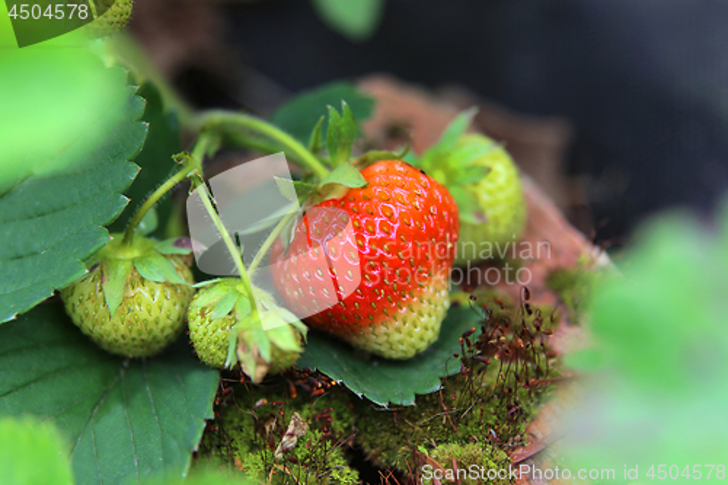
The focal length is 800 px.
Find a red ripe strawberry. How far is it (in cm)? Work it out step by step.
Position in the image: (374, 261)
Endpoints: (328, 331), (431, 178)
Size in pixels = √((431 − 328)² + (331 − 178)²) = 184 px
Actual size ≈ 2.9 cm
Distance from the camera = focal length × actual size / size in pixels = 800 × 2.9 / 184 = 12.6 cm
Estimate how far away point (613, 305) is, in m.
0.10
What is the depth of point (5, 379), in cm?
11.9
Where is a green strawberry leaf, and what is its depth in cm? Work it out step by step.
Position in the image: (390, 372)
Endpoints: (297, 366), (479, 324)
Size in pixels = √((479 − 297)² + (366 − 324)²) = 187 px
Actual size ≈ 3.0 cm
Distance from the camera = focal length × actual size / size in pixels = 800 × 3.0 / 187 = 12.8 cm
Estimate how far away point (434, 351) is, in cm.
13.4
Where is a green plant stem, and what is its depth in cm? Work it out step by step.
Position in the image: (265, 131)
Endpoints: (206, 112), (328, 171)
Size in pixels = √((328 − 206)² + (171 − 112)²) = 136 px
Actual size ≈ 2.3 cm
Distance from the camera = focal length × actual size / size in pixels = 800 × 2.3 / 136 = 13.5 cm
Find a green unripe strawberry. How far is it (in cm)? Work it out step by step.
Position in the image: (478, 190)
Endpoints: (455, 120), (501, 252)
Size in pixels = √((501 − 455)² + (252 − 120)²) = 140 px
Actual size ≈ 2.8 cm
Distance from the camera = focal length × actual size / size in pixels = 800 × 2.8 / 140 = 16.0 cm
